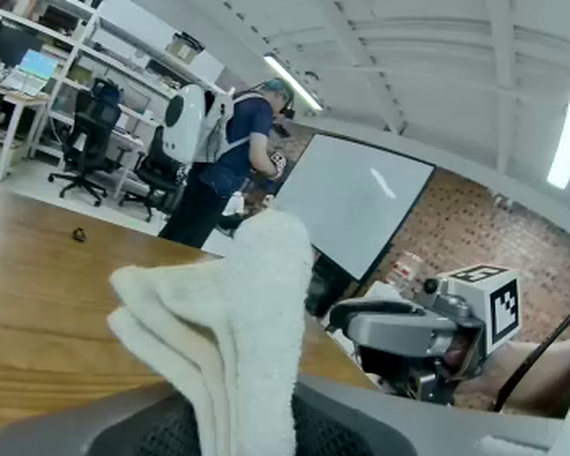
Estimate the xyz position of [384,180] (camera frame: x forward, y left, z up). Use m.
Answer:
(1.725, -0.704, 0.338)

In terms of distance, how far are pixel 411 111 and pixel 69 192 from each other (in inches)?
165.03

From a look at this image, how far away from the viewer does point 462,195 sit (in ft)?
9.086

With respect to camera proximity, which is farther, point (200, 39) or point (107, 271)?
point (200, 39)

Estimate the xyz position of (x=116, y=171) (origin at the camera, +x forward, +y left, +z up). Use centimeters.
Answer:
(246.1, 195.0, 71.8)

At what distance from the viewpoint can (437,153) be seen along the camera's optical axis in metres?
3.118

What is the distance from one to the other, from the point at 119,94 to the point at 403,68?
9.467ft

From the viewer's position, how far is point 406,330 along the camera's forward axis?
0.189 meters

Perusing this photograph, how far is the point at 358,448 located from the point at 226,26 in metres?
4.244

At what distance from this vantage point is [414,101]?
9.462 ft

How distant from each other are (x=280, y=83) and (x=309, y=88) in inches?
89.89

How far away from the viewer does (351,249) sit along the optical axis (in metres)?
1.704

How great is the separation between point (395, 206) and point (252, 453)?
1717mm

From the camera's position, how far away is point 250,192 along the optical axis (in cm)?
460.4

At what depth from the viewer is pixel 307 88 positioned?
342.6 centimetres

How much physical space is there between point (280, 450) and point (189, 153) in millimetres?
1363

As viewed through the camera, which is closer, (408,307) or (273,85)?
(408,307)

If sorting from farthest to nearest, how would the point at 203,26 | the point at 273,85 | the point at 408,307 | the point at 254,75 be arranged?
the point at 254,75 > the point at 203,26 > the point at 273,85 > the point at 408,307

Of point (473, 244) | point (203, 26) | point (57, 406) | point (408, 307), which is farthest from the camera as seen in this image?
point (203, 26)

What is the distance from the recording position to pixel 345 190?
1911 mm

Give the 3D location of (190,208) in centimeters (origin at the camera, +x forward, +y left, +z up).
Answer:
(144.4, 57.6, 12.9)

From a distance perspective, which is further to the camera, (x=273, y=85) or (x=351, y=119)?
(x=351, y=119)

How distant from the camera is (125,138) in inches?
86.69
